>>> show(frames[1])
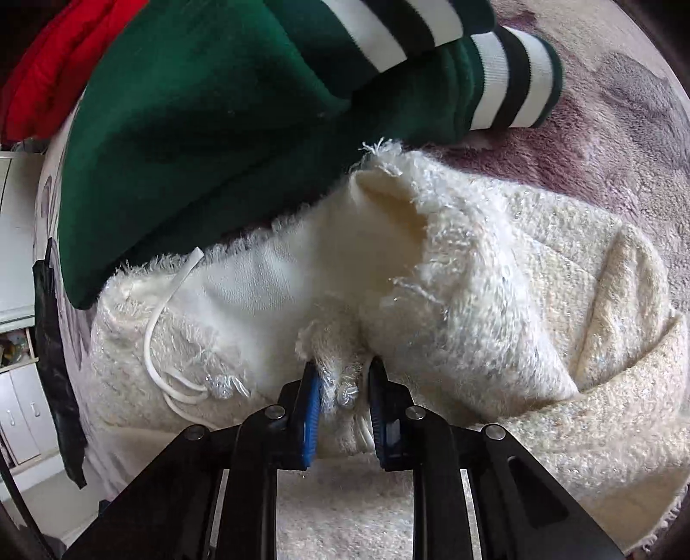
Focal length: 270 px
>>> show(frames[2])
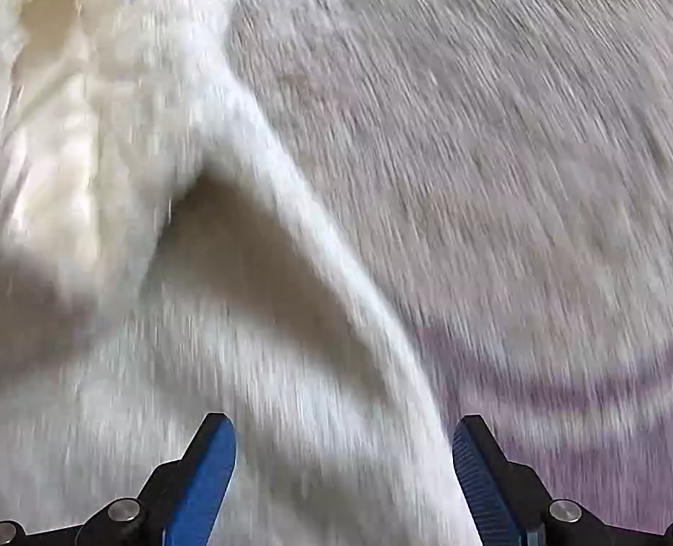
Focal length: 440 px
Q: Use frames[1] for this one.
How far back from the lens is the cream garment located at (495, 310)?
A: Somewhere near 7.7 cm.
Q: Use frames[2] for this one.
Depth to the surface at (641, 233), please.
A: I'd say 16.1 cm.
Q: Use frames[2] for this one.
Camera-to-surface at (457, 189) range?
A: The camera is 16.3 cm from the surface at (457, 189).
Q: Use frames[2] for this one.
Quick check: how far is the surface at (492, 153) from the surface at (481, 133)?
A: approx 0.9 cm
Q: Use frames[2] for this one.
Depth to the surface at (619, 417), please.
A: Roughly 15.5 cm.
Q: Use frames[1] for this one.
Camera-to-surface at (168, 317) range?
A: Looks like 12.5 cm.
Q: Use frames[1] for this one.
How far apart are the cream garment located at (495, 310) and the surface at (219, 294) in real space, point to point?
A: 12.5 cm
